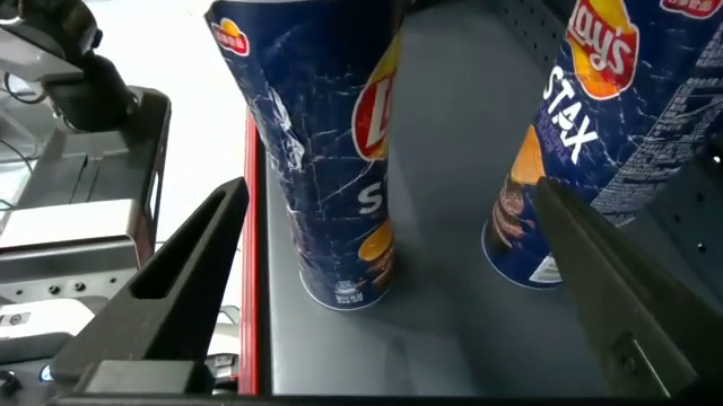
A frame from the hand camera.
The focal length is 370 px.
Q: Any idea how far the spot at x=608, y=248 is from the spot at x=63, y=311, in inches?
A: About 18.6 in
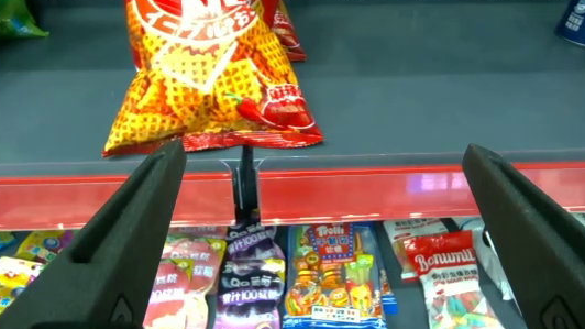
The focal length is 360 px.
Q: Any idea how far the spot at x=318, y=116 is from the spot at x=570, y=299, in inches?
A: About 9.2 in
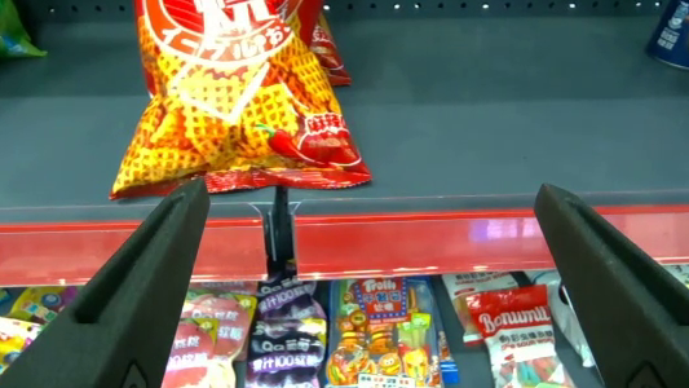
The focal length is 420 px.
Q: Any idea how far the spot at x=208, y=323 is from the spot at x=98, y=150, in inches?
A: About 12.9 in
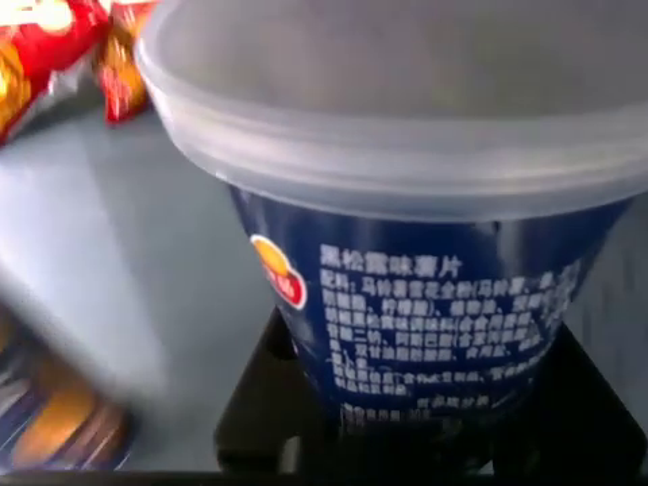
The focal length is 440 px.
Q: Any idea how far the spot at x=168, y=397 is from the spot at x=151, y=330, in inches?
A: About 2.2 in
